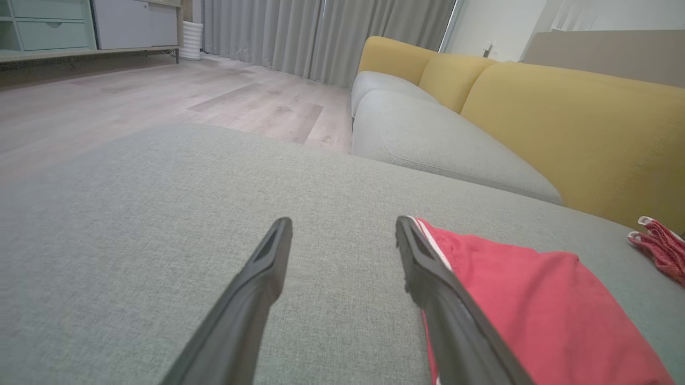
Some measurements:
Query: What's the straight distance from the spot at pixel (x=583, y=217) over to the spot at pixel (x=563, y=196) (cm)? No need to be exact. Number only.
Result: 35
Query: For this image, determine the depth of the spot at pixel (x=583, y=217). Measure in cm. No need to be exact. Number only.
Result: 48
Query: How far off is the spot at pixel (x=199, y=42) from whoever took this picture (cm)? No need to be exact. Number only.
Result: 276
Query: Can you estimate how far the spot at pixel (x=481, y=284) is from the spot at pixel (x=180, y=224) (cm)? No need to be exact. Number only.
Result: 27
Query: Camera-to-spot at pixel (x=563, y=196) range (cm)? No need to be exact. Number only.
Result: 76
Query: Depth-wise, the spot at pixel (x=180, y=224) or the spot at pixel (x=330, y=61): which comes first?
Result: spot at pixel (x=180, y=224)
